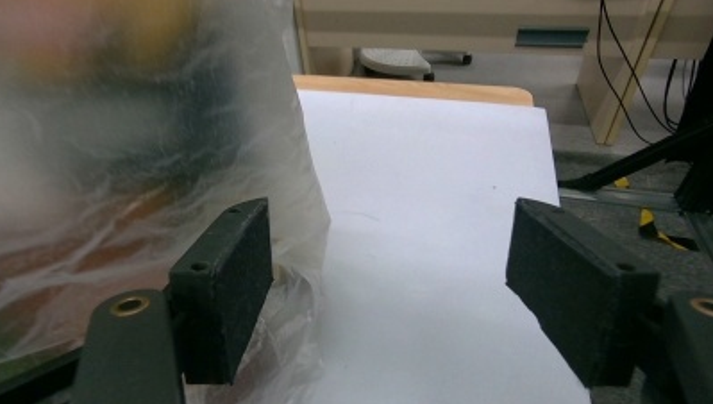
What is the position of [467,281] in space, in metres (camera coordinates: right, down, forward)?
(0.068, 0.049, 0.239)

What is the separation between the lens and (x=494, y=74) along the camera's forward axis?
6.415 ft

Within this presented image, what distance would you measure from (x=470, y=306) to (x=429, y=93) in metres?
0.324

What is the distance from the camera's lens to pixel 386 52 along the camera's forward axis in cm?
194.6

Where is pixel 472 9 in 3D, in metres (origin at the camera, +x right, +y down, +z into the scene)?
(0.388, -0.643, 1.286)

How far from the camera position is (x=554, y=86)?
181.0 cm

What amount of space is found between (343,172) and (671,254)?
1.135 metres

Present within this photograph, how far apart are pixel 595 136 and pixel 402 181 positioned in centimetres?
144.1

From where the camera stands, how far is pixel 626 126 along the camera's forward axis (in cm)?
143.4

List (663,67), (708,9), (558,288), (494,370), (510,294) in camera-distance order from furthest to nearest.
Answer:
(663,67), (708,9), (510,294), (494,370), (558,288)

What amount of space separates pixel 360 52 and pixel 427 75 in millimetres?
372

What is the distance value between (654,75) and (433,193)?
4.884ft

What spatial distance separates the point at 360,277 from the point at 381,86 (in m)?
0.332

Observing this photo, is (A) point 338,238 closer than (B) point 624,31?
Yes

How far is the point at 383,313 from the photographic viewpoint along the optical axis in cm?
22.5

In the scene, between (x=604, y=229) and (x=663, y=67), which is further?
(x=663, y=67)

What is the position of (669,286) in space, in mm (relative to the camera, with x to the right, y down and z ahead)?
(792, 215, 977)

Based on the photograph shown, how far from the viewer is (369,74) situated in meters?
2.035

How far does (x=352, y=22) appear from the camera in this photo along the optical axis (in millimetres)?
1438

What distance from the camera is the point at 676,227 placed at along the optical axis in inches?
43.73

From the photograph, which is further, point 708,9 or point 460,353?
point 708,9

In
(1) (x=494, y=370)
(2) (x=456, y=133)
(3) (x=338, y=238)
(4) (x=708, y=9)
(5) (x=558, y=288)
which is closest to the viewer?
(5) (x=558, y=288)

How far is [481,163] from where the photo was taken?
334 mm
